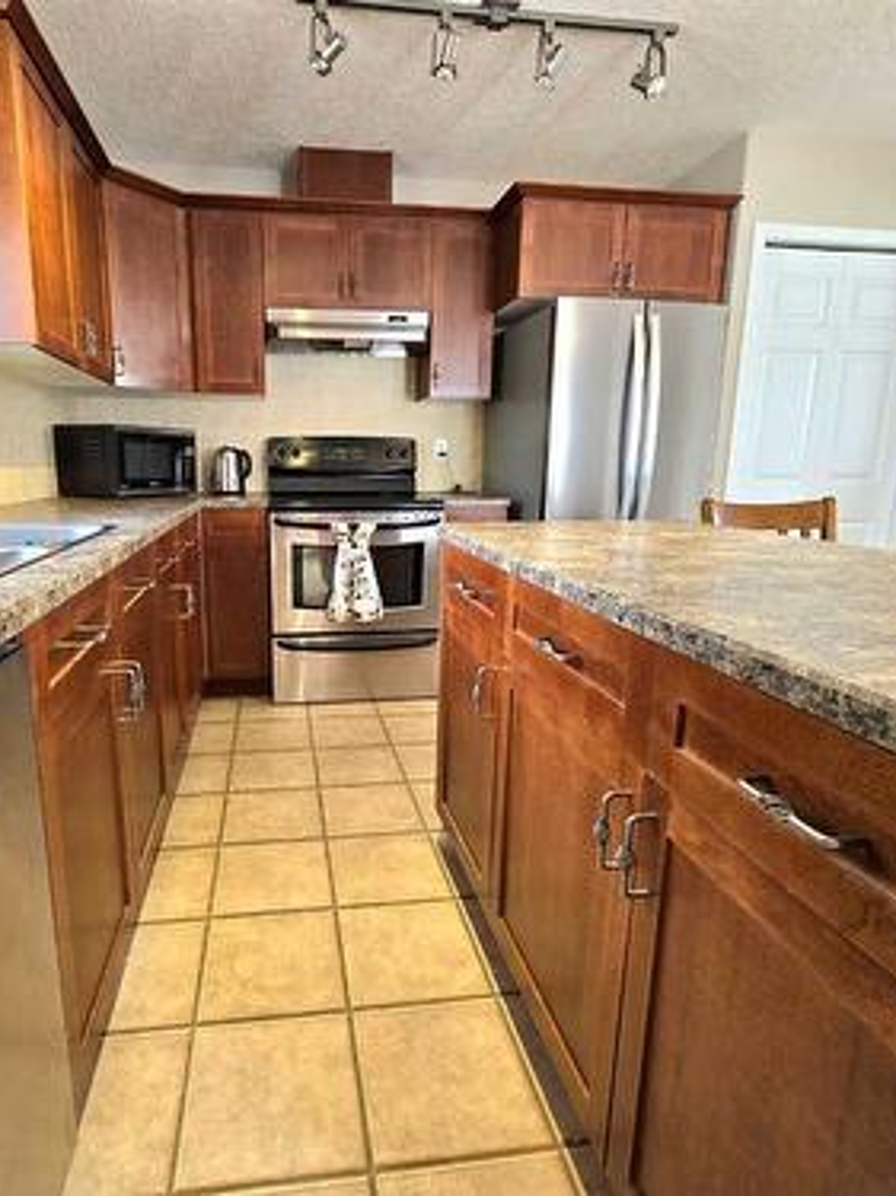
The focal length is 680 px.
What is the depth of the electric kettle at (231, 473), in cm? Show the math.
Edge pixels: (231, 444), (231, 496)
True size ~ 26.1 cm
Size in the image = 496 - 444 = 52 px
Distance from the camera = focal length * true size / size in the image = 680 * 26.1 / 52 = 341.3 cm
